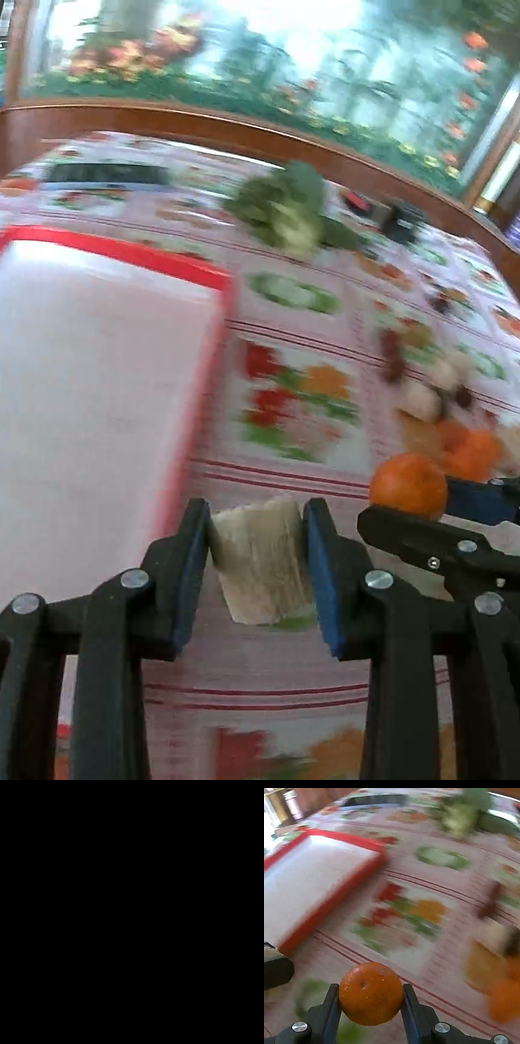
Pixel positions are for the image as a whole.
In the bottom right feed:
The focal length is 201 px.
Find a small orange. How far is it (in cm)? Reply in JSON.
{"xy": [371, 993], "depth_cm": 9.7}
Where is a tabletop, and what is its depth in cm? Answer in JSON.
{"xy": [436, 877], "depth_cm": 23.7}
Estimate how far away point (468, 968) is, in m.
0.17
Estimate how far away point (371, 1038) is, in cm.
15.4
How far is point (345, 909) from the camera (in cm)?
23.9
